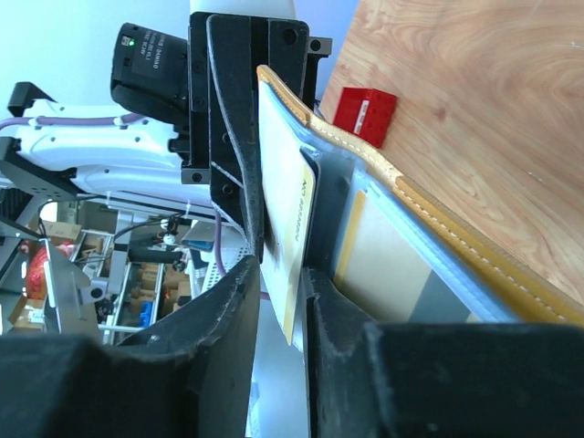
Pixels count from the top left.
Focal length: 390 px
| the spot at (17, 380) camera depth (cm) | 3 |
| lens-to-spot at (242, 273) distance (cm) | 12 |
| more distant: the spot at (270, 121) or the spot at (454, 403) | spot at (270, 121) |
